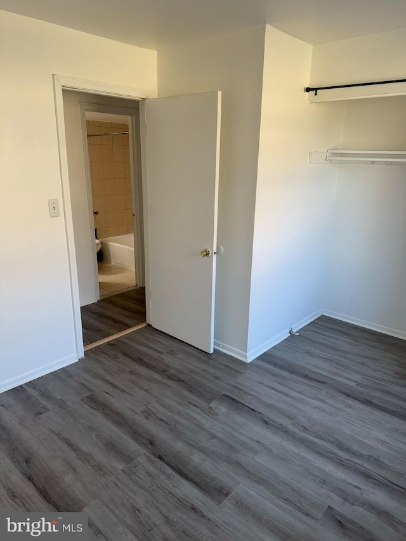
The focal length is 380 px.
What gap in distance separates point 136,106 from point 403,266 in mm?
3236

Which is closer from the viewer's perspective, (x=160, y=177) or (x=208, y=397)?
(x=208, y=397)

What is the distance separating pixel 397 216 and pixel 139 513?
9.92ft

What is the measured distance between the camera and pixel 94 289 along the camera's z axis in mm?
4316

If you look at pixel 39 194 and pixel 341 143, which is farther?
pixel 341 143

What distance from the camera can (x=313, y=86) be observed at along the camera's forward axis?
2984 mm

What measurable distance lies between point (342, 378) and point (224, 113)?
2164mm

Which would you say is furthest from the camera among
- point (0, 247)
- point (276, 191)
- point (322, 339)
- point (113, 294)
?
point (113, 294)

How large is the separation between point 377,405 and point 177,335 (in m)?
1.66

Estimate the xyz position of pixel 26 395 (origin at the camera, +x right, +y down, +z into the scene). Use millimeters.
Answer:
(-1207, 857, 2617)

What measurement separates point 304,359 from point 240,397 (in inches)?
30.9

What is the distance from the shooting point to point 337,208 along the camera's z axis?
12.2ft

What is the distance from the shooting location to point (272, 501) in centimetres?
184

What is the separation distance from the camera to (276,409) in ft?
8.29

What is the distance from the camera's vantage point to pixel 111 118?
561cm

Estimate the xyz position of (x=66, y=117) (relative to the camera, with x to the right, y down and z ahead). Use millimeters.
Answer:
(-1332, -1503, 3736)

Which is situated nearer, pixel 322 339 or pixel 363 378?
pixel 363 378

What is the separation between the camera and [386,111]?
3260mm

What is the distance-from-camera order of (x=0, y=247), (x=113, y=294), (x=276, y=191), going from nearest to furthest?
(x=0, y=247) < (x=276, y=191) < (x=113, y=294)

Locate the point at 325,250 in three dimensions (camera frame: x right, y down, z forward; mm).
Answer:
(1220, -196, 3812)

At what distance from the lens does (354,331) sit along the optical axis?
367 centimetres

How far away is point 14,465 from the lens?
6.67ft

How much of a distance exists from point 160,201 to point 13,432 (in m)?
1.96
